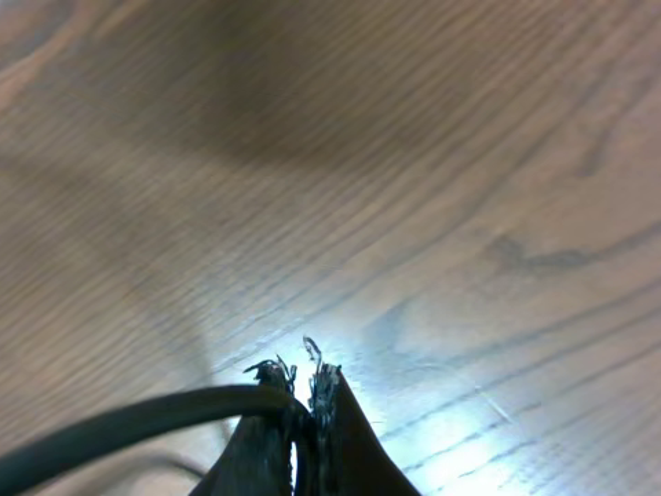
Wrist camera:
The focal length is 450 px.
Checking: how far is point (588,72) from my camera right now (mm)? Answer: 208 millimeters
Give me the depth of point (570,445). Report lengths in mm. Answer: 226 millimeters
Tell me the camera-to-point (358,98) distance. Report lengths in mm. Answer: 205 millimeters
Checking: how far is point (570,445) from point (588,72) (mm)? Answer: 176 millimeters
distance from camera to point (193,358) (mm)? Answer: 214 millimeters
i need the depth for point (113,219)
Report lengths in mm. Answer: 205 millimeters
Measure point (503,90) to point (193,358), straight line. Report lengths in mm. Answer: 192 millimeters
